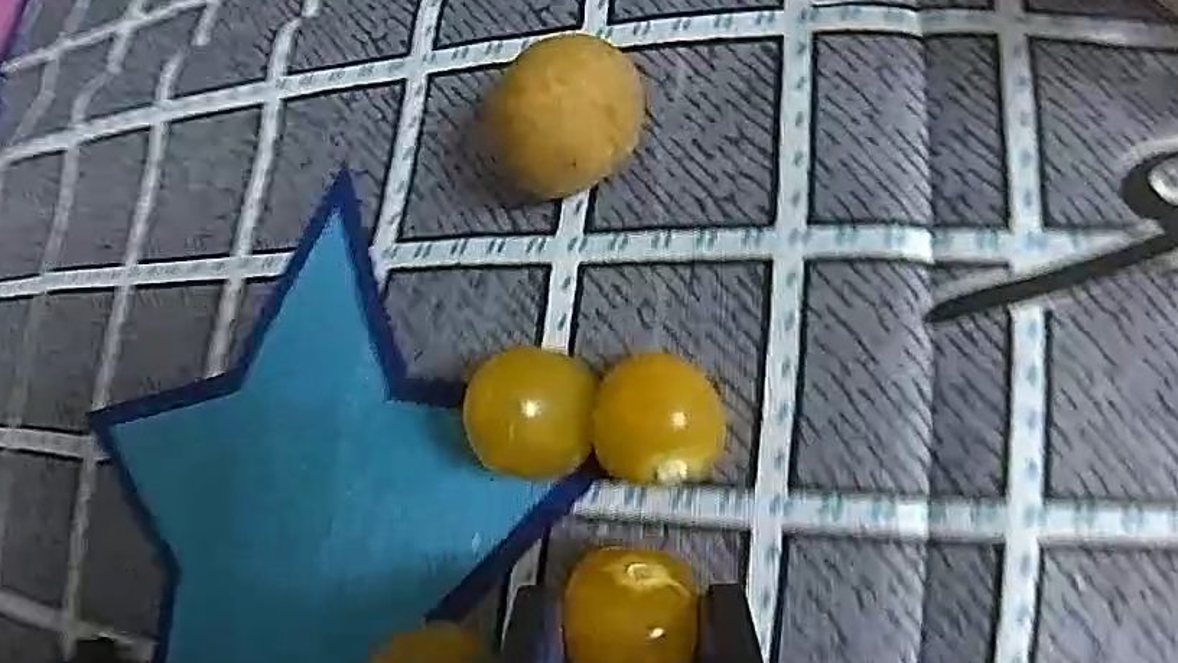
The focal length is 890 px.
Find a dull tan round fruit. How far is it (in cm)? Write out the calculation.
Position in the image: (562, 116)
Edges: (493, 149), (640, 75)
Size in the image = √((640 − 493)² + (149 − 75)²) = 165 px
Physical size ≈ 2.8 cm
Depth = focal length × physical size / size in the image = 890 × 2.8 / 165 = 15.1 cm
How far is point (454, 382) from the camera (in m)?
0.158
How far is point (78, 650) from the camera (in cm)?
16.1
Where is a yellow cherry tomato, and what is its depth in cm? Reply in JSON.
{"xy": [633, 618], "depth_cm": 11.4}
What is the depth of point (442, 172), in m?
0.170
